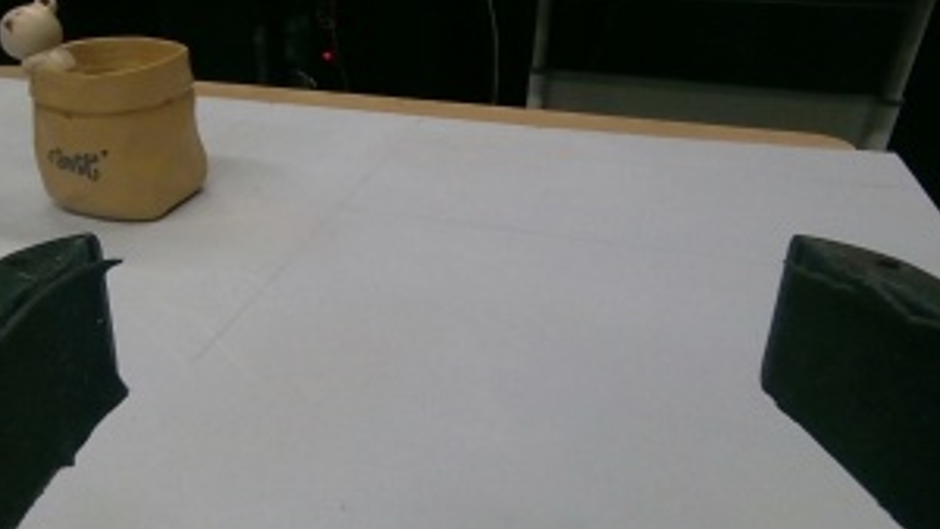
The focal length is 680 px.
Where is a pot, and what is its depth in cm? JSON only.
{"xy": [114, 126], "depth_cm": 31.7}
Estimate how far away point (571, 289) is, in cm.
28.0
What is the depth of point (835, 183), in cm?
36.1
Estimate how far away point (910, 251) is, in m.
0.298
